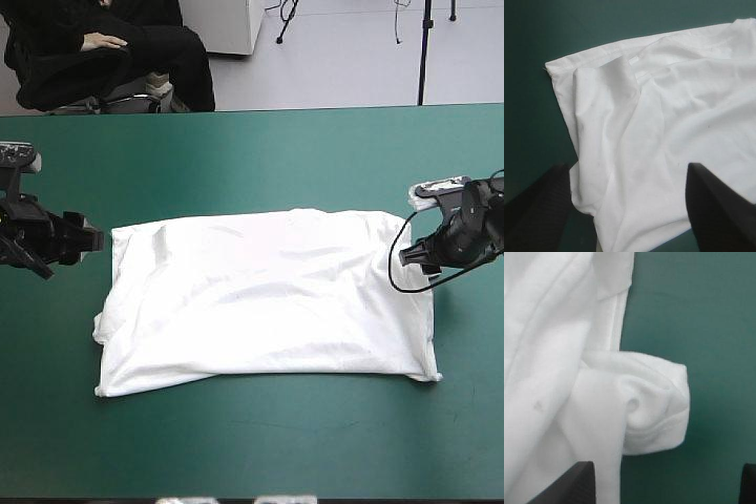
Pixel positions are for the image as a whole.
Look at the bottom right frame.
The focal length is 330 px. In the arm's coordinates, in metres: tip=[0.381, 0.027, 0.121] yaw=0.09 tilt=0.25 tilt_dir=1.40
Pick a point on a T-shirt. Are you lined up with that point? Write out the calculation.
T-shirt: pixel (652, 404)
Where the gripper would land: (661, 453)
Gap right in the image ≈ -0.006 m
Gap up in the image ≈ 0.027 m
Image right, in the arm's axes = (cos(yaw), sin(yaw)) = (cos(0.09), sin(0.09)) = (0.996, 0.090)
Image up, in the arm's axes = (-sin(yaw), cos(yaw)) = (-0.090, 0.996)
Move = gap right * image right + gap up * image up = -0.006 * (0.996, 0.090) + 0.027 * (-0.090, 0.996) = (-0.008, 0.026) m
Goal = tip + move = (0.381, 0.027) + (-0.008, 0.026) = (0.373, 0.053) m
Length of the move = sqrt((-0.008)^2 + 0.026^2) = 0.027 m
Lined up (within 0.02 m)? 0.027 >= 0.02, so no
